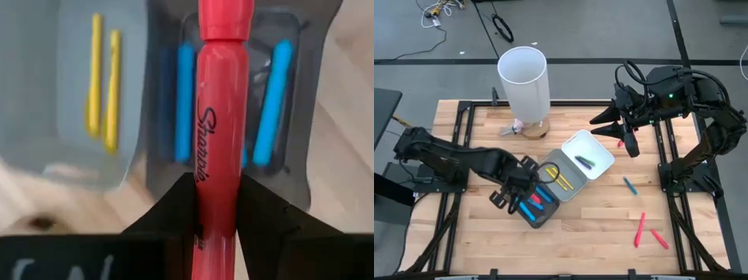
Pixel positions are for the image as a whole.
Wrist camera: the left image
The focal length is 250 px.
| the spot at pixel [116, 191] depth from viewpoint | 12.8 in. |
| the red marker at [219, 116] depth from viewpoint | 3.3 in. |
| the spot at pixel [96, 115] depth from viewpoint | 11.7 in. |
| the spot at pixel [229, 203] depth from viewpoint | 3.5 in. |
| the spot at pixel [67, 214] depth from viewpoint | 13.7 in. |
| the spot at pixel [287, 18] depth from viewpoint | 9.6 in. |
